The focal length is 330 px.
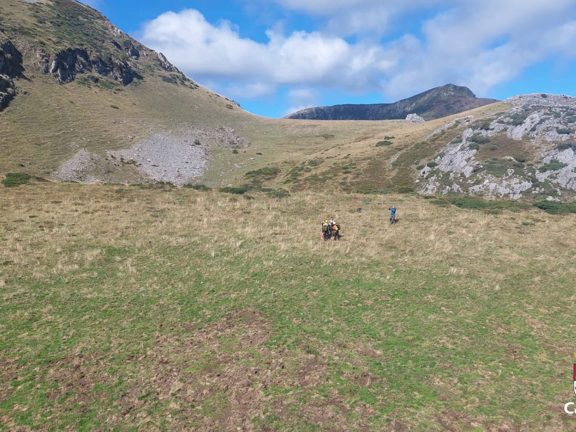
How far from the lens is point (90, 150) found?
71022 millimetres

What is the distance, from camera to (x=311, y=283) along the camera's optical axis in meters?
17.2

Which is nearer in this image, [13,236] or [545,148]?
[13,236]

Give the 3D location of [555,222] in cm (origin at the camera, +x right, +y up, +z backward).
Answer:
(2479, -61, -2826)

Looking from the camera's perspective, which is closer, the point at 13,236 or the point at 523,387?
the point at 523,387

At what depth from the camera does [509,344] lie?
12.0 m

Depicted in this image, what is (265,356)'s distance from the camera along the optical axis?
1169cm

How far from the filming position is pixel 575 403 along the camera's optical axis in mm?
9143

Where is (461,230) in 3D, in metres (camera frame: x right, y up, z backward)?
(14.43, -1.21, -26.10)

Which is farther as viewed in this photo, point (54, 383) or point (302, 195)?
point (302, 195)

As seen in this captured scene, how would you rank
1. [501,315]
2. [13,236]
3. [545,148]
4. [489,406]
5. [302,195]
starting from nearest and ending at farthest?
[489,406]
[501,315]
[13,236]
[302,195]
[545,148]

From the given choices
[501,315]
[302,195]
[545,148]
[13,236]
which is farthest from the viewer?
[545,148]

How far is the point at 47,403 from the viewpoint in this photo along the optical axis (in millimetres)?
9637

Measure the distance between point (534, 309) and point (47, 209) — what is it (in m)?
33.0

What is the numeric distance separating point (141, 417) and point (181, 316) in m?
5.13

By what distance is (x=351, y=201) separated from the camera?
37.1m

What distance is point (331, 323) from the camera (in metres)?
13.7

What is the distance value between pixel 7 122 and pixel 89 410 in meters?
82.8

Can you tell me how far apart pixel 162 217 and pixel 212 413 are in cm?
2078

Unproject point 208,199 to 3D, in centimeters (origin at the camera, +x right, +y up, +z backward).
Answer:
(-821, 175, -3567)

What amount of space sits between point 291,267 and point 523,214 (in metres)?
26.9

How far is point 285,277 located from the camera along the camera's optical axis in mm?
17891

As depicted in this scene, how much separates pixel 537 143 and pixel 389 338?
6573cm
